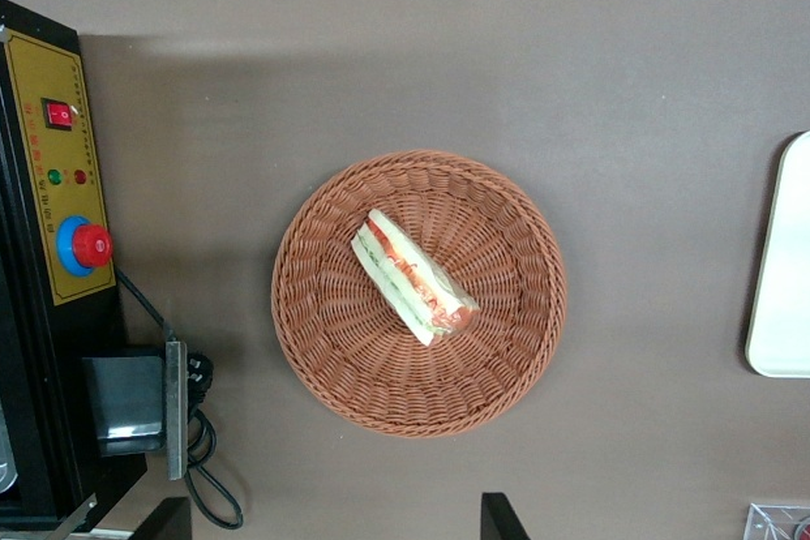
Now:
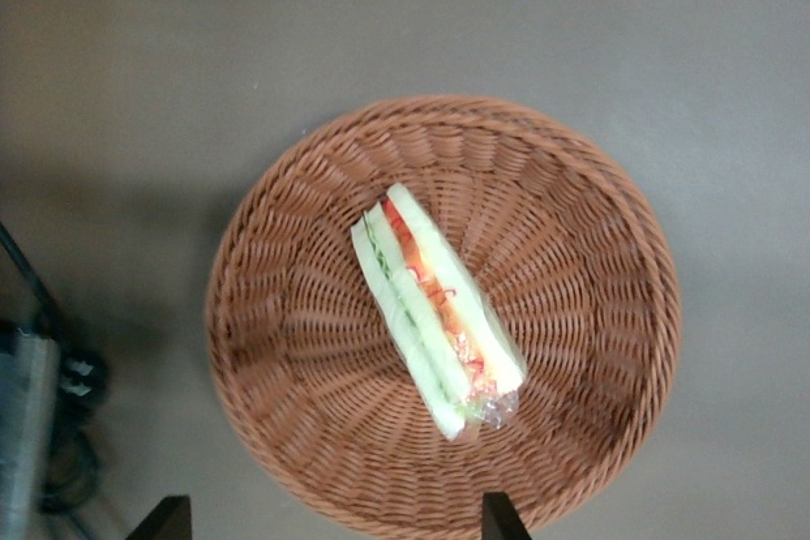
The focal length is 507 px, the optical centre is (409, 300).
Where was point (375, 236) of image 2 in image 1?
[366, 243]
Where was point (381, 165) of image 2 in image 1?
[362, 199]
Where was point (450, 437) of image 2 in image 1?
[427, 345]
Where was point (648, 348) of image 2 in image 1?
[547, 280]
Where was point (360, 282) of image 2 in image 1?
[363, 274]
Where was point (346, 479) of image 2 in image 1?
[379, 403]
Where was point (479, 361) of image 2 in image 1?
[434, 299]
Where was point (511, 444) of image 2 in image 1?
[483, 362]
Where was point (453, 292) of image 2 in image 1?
[415, 265]
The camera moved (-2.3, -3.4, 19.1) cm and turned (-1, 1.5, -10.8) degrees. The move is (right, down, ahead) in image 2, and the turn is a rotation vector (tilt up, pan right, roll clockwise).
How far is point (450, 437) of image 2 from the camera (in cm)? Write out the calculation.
Same point in image 1: (427, 345)
Lens distortion: small
With the camera's turn undone = (427, 345) rotated by (1, -1.5, 10.8) degrees = (406, 337)
Shift in y = 337 - 437 = -100 px
Pixels from centre = 337 - 300 = 37 px
Depth = (focal length * move down - pixels from centre * move ahead) / shift = (507 * (-3.4) - 37 * 19.1) / (-100) = (-1723.8 - 706.7) / (-100) = -2430.5 / (-100) = 24.3 cm
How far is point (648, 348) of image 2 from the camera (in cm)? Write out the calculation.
Same point in image 1: (547, 280)
Lens distortion: small
With the camera's turn undone = (547, 280) rotated by (1, -1.5, 10.8) degrees = (535, 296)
Shift in x = 535 - 648 = -113 px
Pixels from centre = 535 - 409 = 126 px
Depth = (focal length * move right - pixels from centre * move ahead) / shift = (507 * (-2.3) - 126 * 19.1) / (-113) = (-1166.1 - 2406.6) / (-113) = -3572.7 / (-113) = 31.6 cm
